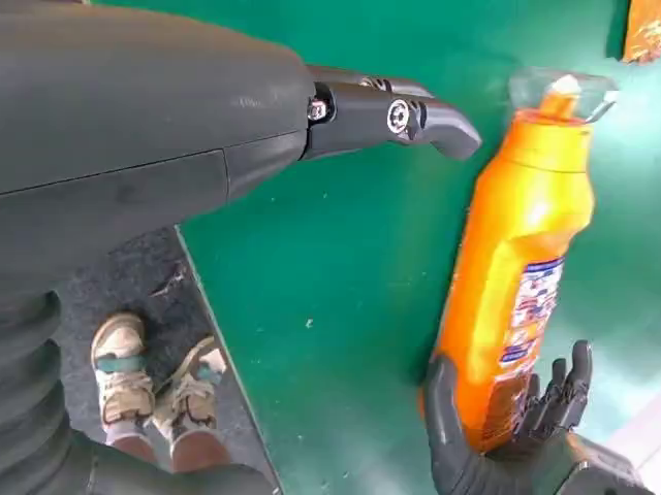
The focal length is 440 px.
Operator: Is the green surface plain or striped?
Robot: Plain
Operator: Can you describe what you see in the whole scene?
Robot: An orange bottle with a printed label lies on a green surface, with a dark robotic hand around its lower end. Another dark robotic part with jointed fingers reaches in from the upper left. Someone's feet in worn light-coloured shoes are visible on the grey floor below.
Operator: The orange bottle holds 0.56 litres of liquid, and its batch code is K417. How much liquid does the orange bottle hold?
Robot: 0.56 litres
Operator: I'm trying to figure out if the spot at pixel (619,154) or the bottle near (515,268) is closer to the camera. Which? Answer in a sentence.
Robot: Of the spot at pixel (619,154) and the bottle near (515,268), nearest the camera position is the bottle near (515,268).
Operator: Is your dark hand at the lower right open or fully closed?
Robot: Partly open, around the bottle
